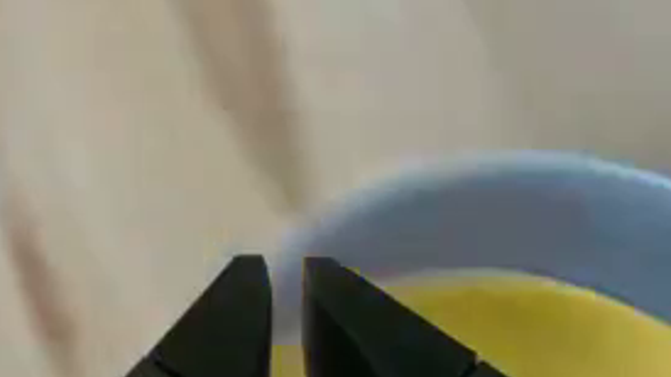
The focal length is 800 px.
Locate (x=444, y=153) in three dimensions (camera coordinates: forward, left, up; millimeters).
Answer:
(246, -32, 11)

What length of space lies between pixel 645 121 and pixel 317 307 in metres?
0.170

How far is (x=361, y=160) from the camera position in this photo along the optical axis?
0.252 meters

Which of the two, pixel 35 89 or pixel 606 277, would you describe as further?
pixel 35 89

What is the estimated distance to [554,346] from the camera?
0.182 meters

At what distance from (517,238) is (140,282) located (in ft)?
0.447

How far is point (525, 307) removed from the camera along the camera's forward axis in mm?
184

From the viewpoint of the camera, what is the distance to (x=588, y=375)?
180mm

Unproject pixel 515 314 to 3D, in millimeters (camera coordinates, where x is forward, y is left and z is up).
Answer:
(184, -39, -28)

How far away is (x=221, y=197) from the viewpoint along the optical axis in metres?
0.262

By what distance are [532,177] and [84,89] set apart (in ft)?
0.536

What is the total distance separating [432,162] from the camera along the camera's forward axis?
247mm

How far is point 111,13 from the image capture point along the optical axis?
272 mm

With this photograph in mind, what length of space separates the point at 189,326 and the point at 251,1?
195 mm

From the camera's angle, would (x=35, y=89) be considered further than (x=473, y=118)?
Yes

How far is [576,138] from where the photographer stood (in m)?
0.238

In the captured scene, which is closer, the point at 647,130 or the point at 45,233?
the point at 647,130
